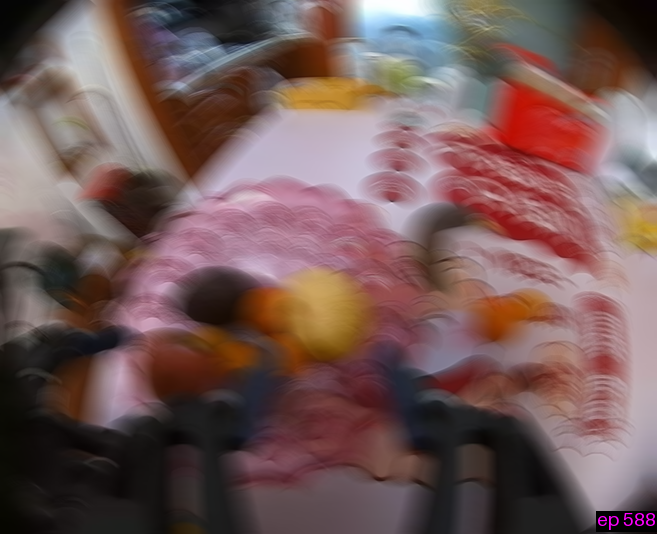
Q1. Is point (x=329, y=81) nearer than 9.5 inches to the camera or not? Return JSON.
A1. {"result": false}

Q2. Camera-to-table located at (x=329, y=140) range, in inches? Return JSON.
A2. {"result_in": 15.2}

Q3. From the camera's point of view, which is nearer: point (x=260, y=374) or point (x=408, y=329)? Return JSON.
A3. {"result": "point (x=260, y=374)"}

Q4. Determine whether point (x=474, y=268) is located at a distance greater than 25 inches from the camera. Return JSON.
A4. {"result": false}

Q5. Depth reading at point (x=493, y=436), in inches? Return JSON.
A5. {"result_in": 2.3}

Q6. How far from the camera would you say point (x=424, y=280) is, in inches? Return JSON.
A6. {"result_in": 9.3}

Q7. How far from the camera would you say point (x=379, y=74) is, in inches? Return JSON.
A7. {"result_in": 16.3}

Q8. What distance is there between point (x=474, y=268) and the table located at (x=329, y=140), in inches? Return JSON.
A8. {"result_in": 12.4}

